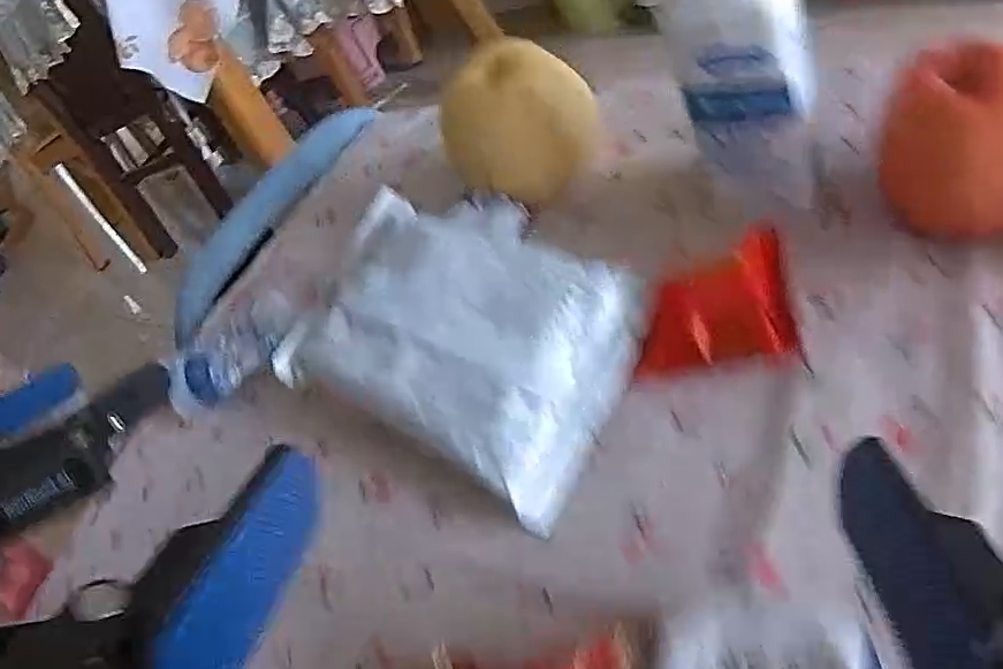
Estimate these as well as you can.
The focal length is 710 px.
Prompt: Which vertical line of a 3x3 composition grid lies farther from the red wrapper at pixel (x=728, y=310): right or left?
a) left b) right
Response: a

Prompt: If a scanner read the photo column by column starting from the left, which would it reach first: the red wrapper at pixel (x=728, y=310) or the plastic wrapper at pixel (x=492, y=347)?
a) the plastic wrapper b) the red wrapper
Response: a

